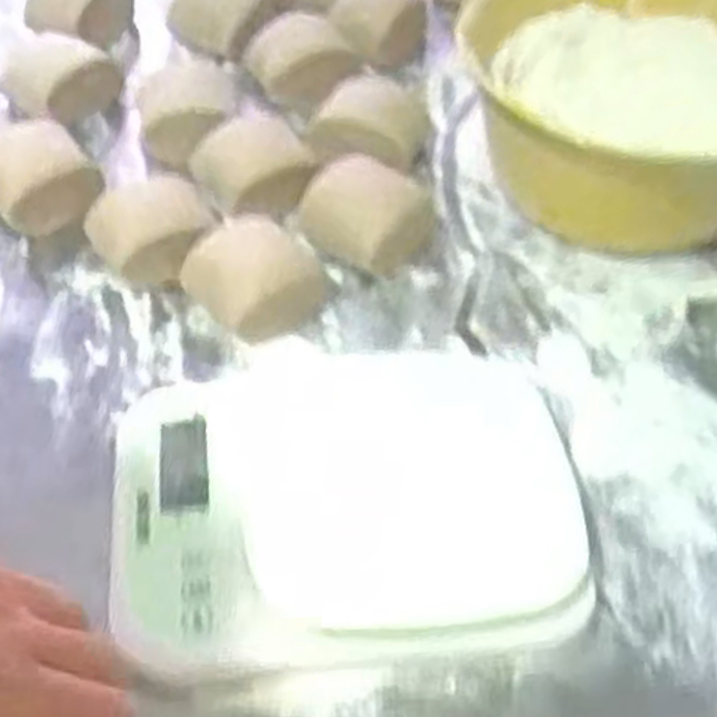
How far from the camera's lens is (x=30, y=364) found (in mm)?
546

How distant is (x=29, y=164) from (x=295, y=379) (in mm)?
203

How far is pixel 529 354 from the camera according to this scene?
0.570 meters

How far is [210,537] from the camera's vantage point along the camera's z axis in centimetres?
46.4

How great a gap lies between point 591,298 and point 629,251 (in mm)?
43

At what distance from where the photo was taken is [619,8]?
28.55 inches

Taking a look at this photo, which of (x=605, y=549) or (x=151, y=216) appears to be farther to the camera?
(x=151, y=216)

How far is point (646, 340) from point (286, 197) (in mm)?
219

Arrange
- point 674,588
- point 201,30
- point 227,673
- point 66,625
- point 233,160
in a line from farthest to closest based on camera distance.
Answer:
point 201,30 → point 233,160 → point 674,588 → point 227,673 → point 66,625

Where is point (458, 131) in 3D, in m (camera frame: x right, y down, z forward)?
(0.066, -0.150, 0.730)

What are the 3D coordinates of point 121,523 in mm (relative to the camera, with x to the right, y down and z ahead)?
(-102, 71, 469)

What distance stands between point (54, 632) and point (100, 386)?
6.93 inches

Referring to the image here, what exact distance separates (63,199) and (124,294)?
3.01 inches

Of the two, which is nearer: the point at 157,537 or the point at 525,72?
the point at 157,537

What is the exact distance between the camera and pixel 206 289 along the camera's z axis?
57.4cm

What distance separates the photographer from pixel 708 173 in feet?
1.835

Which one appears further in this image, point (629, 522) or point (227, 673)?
point (629, 522)

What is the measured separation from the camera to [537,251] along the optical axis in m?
0.649

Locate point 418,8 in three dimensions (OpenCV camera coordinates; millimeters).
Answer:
(42, -249, 783)

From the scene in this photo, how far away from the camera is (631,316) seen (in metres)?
0.605

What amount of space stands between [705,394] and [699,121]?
0.191 metres

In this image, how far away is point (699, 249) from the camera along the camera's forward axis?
64.5 centimetres

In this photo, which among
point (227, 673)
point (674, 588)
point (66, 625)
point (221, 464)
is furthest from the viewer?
point (221, 464)
